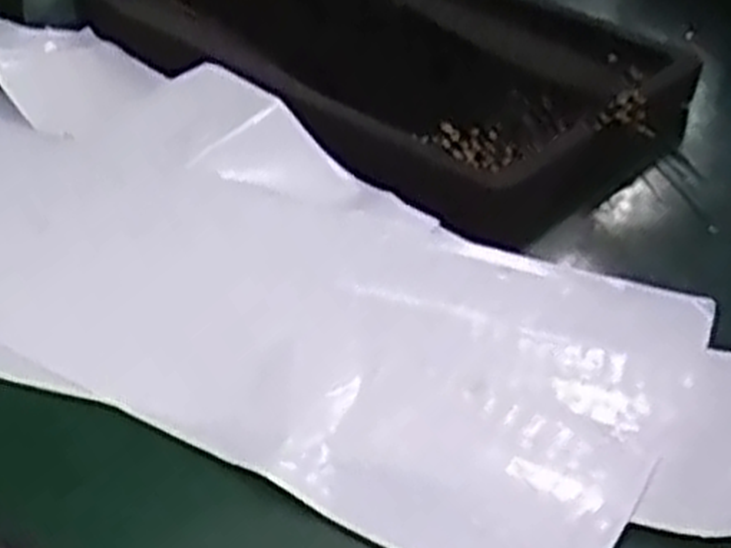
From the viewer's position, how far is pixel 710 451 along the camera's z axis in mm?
316

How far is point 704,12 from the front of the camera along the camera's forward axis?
0.586 meters

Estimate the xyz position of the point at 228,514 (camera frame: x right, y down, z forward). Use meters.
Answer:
(-0.038, 0.066, 0.297)

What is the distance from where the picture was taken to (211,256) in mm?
387

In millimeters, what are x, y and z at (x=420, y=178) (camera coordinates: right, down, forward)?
(20, -35, 412)

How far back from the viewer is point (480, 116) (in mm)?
450

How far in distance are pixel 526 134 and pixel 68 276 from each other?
186mm

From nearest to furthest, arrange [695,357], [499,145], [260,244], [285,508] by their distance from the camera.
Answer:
[285,508], [695,357], [260,244], [499,145]

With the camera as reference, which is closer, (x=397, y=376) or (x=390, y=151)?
(x=397, y=376)

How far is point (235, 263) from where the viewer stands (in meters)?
0.384

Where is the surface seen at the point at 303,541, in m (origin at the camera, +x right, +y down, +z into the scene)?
(-0.017, 0.072, 0.292)

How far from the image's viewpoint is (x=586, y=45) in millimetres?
515

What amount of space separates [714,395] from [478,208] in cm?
10.9

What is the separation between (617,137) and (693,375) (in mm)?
124

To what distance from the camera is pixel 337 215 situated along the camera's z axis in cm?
39.6

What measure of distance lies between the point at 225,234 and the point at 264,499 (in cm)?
12.0

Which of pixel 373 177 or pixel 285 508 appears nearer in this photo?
pixel 285 508

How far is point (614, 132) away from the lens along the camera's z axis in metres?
0.433

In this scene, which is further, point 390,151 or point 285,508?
point 390,151

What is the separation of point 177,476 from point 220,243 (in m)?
0.109

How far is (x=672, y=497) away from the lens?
0.998 ft

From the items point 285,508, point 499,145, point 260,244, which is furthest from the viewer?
point 499,145

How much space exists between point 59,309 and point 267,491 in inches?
4.83
